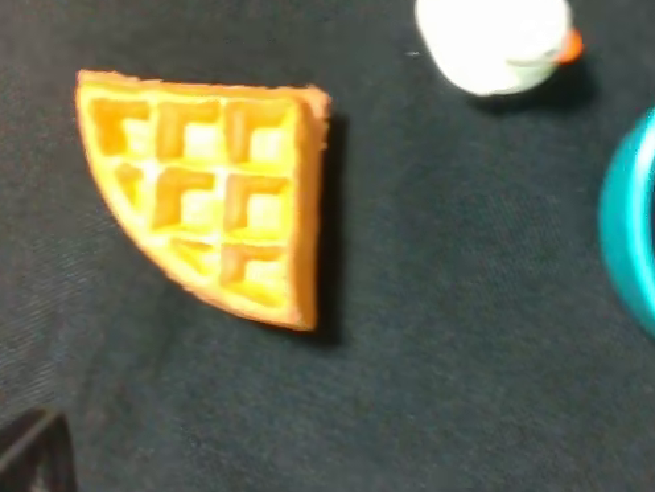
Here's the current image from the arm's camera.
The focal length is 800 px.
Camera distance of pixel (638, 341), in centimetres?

27.8cm

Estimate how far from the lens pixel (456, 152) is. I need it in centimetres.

28.7cm

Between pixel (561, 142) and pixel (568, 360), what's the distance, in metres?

0.077m

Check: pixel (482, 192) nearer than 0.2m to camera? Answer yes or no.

No

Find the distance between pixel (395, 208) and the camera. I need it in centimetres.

28.9cm

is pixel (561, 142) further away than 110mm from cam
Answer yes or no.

Yes

